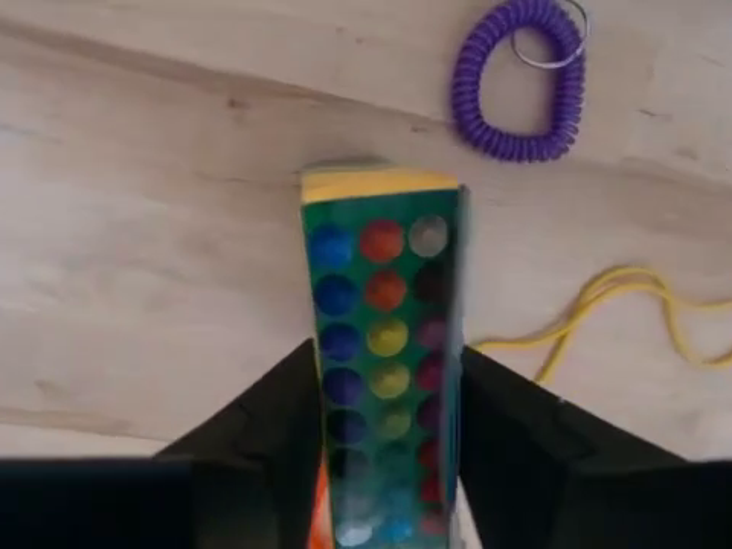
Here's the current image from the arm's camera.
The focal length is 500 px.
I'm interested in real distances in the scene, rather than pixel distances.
Give an estimate of the distance between point 465,32 and point 728,446.

Just about 22.4 cm.

Give an estimate of the distance between point 241,229 and point 150,28.

Just about 6.6 cm.

Give an estimate of the distance between point 249,438 and point 407,392.

Just about 3.2 cm.

So how far away from us is point 728,446 in this picture?

I'd say 23.9 cm.

For this image, determine the depth of point 6,43.

About 13.7 cm.

Range to point 150,28?

That's 14.4 cm.

When you look at this picture and think about how far things are from the camera, which would you say is nearer, point 241,229 or point 249,438?

Point 249,438 is in front.

Report the depth value at point 465,32.

Somewhere near 16.3 cm.

